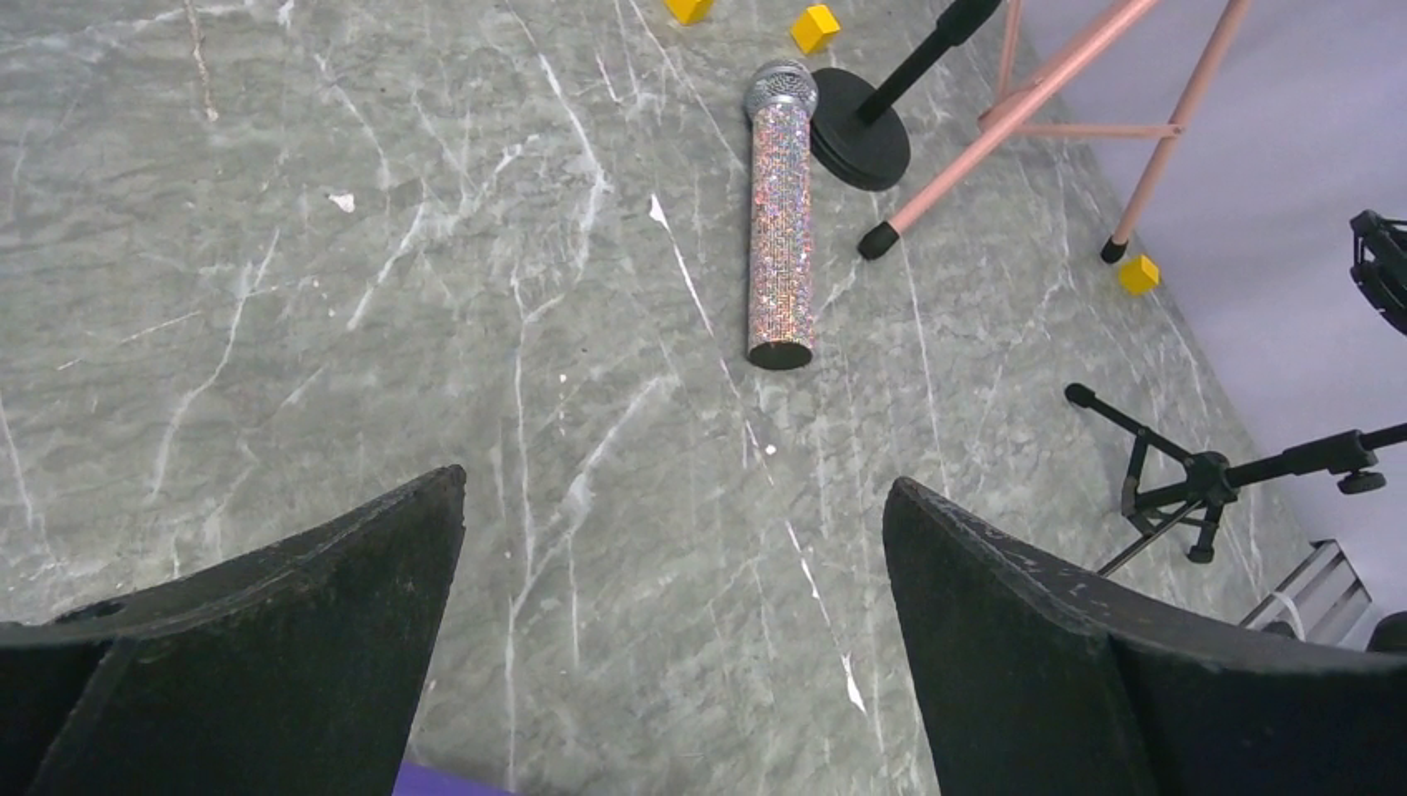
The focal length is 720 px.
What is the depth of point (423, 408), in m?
0.332
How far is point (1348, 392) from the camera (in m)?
0.684
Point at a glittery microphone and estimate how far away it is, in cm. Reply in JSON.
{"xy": [778, 103], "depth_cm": 48.3}
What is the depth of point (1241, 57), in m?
0.702
